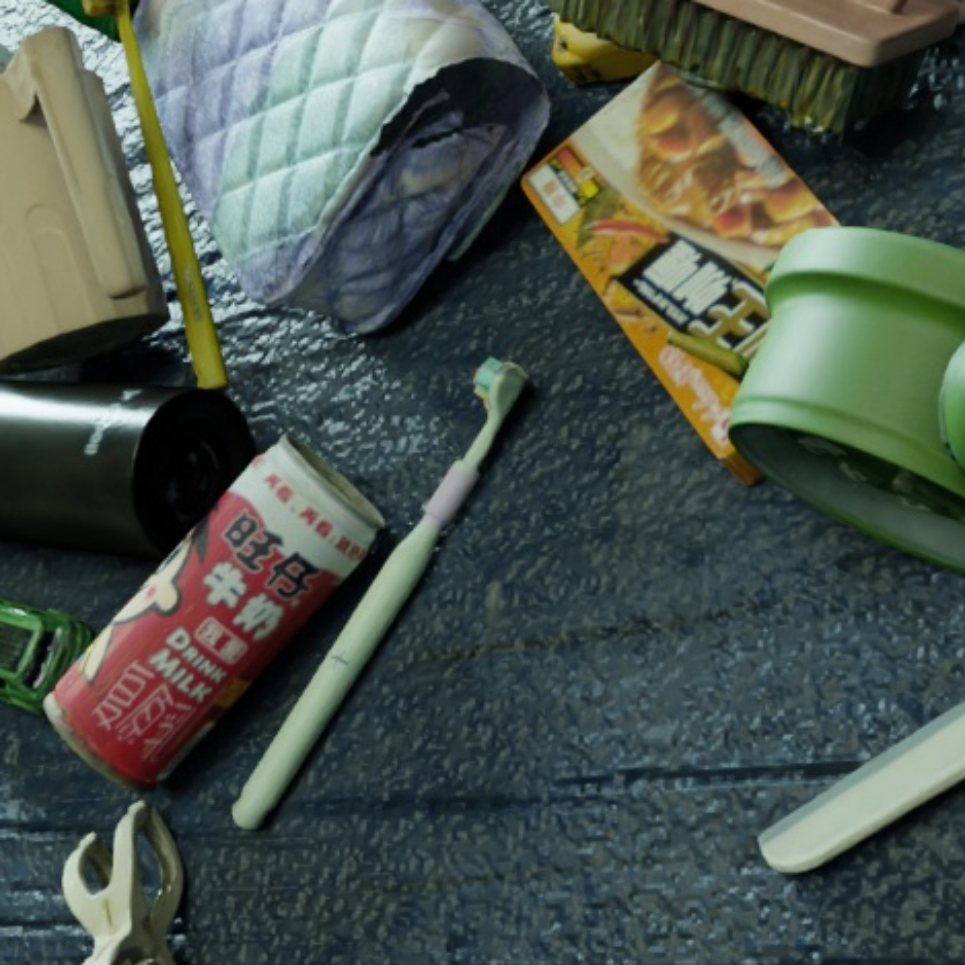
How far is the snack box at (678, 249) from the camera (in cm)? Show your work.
Edges: (531, 168), (759, 479)
Actual size ≈ 13.0 cm
Size in pixels = √((759 - 531)² + (479 - 168)²) = 386 px
Focal length ≈ 1890 px
Distance from the camera = focal length · actual size / size in pixels = 1890 · 13.0 / 386 = 63.7 cm
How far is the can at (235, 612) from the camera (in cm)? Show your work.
Edges: (341, 474), (85, 761)
Actual size ≈ 14.0 cm
Size in pixels = √((341 - 85)² + (761 - 474)²) = 385 px
Distance from the camera = focal length · actual size / size in pixels = 1890 · 14.0 / 385 = 68.7 cm
